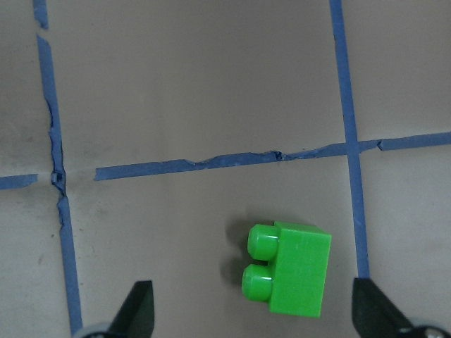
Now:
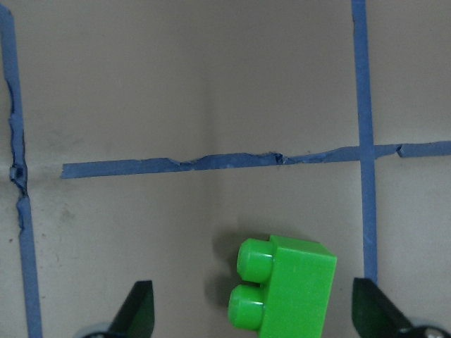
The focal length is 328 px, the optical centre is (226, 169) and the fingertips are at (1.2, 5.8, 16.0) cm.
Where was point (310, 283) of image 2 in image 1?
[310, 258]
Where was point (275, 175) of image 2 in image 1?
[276, 170]
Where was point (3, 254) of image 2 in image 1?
[45, 248]
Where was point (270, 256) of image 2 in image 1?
[276, 237]
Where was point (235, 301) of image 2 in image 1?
[248, 278]
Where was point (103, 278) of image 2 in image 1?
[133, 264]
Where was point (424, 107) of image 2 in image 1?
[398, 107]
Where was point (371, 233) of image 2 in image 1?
[359, 216]
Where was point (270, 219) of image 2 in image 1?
[273, 207]
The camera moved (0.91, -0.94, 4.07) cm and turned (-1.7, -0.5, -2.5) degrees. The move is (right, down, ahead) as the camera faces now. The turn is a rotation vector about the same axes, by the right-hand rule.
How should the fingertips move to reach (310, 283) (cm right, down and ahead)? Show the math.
Match in image 1: (310, 258)
Lens distortion: small
Without the rotation = (310, 258) rotated by (1.7, 0.5, 2.5) degrees = (309, 251)
Parallax in y = 251 − 283 = -32 px
Pixels from centre = 251 − 169 = 82 px
Depth = (focal length × move down − pixels from centre × move ahead) ÷ parallax = (328 × (-0.94) − 82 × 4.07) ÷ (-32) = (-308.32 − 333.74) ÷ (-32) = -642.06 ÷ (-32) = 20.1 cm
Right of the camera = (x − centre x) × depth ÷ focal length = (310 − 226) × 20.1 ÷ 328 = 5.1 cm
Down from the camera = (y − centre y) × depth ÷ focal length = (283 − 169) × 20.1 ÷ 328 = 7.0 cm
Offset = (right, down, depth) − fingertips = (5.1, 7.0, 20.1) − (1.2, 5.8, 16.0) = (3.9, 1.2, 4.1) cm
Is that point where the fingertips would close? no
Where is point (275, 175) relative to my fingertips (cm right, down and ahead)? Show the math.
Match in image 1: (276, 170)
Lens distortion: small
Without the rotation = (276, 170) rotated by (1.7, 0.5, 2.5) degrees = (279, 163)
Parallax in y = 163 − 175 = -12 px
Pixels from centre = 163 − 169 = -6 px
Depth = (focal length × move down − pixels from centre × move ahead) ÷ parallax = (328 × (-0.94) − (-6) × 4.07) ÷ (-12) = (-308.32 − (-24.42)) ÷ (-12) = -283.9 ÷ (-12) = 23.7 cm
Right of the camera = (x − centre x) × depth ÷ focal length = (275 − 226) × 23.7 ÷ 328 = 3.5 cm
Down from the camera = (y − centre y) × depth ÷ focal length = (175 − 169) × 23.7 ÷ 328 = 0.4 cm
Offset = (right, down, depth) − fingertips = (3.5, 0.4, 23.7) − (1.2, 5.8, 16.0) = (2.3, -5.4, 7.7) cm
Is that point where the fingertips would close? no
